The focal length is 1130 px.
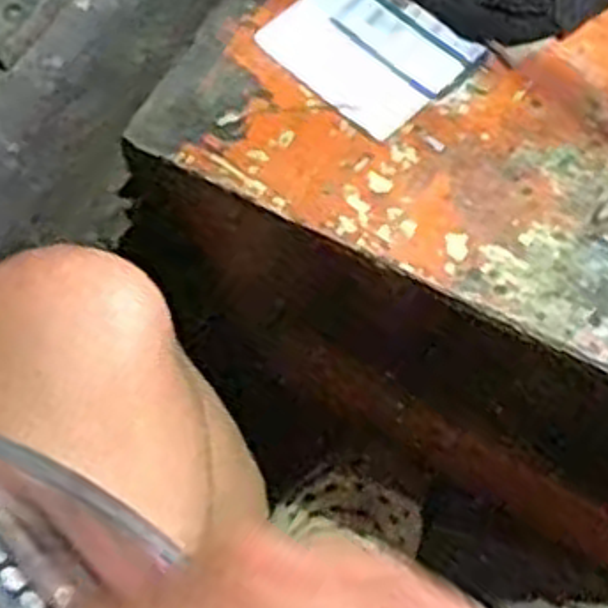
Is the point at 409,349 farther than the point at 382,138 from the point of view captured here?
Yes

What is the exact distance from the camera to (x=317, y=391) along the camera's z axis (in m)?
0.991

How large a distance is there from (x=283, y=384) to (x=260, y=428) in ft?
0.139

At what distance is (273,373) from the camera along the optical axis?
0.982 metres

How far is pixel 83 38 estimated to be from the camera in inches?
24.25

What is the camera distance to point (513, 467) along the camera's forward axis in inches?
38.96

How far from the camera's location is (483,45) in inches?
25.46

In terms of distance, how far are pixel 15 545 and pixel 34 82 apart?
0.779ft

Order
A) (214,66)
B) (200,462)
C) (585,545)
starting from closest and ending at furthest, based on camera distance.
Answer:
(200,462) < (214,66) < (585,545)

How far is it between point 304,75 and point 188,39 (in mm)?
79

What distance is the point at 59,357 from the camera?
1.738ft

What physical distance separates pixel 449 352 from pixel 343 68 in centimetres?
39.1

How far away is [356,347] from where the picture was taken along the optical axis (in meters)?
0.985

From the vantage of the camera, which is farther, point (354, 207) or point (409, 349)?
point (409, 349)

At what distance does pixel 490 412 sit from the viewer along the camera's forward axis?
991 millimetres

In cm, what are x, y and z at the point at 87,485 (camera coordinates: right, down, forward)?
(-9.5, 8.0, 52.7)

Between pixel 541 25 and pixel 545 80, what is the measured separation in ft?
0.121

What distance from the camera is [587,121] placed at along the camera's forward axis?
62.6cm

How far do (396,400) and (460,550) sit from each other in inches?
5.55

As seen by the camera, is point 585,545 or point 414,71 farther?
point 585,545

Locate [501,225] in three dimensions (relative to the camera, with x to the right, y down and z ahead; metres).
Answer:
(0.107, -0.042, 0.607)

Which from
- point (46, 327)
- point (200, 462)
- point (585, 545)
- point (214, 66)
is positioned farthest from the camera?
point (585, 545)

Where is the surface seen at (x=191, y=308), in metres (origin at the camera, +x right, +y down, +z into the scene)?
(-0.092, 0.003, 0.958)
